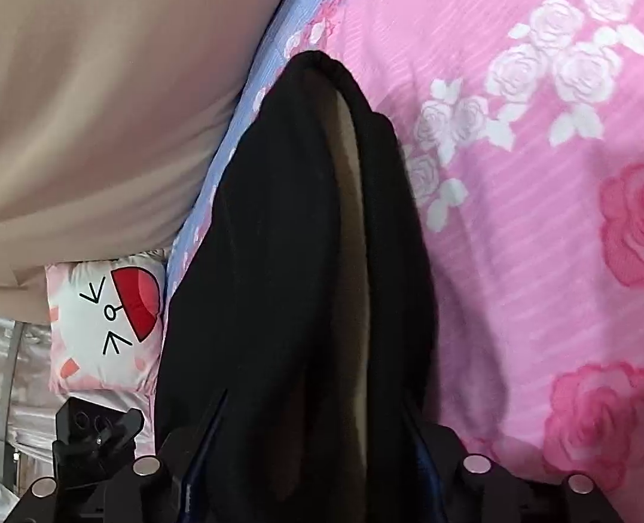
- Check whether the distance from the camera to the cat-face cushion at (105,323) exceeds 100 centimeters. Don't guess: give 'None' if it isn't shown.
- no
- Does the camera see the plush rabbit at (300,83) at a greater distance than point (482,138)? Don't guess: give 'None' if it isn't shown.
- None
